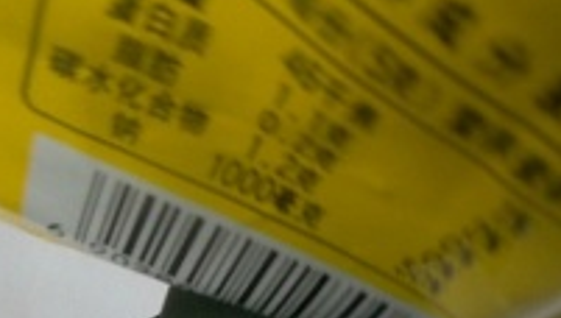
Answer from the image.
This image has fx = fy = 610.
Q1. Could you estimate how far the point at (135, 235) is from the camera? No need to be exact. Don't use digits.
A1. six centimetres

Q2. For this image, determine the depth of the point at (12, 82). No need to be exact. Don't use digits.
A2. five centimetres

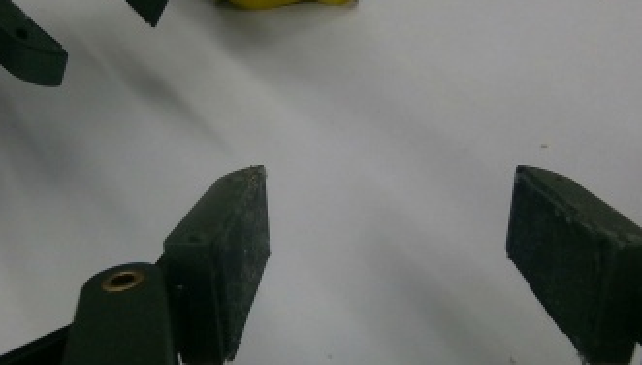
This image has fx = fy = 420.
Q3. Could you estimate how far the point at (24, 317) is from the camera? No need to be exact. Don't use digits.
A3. eighteen centimetres

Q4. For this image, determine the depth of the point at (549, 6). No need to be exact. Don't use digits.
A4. twenty-one centimetres

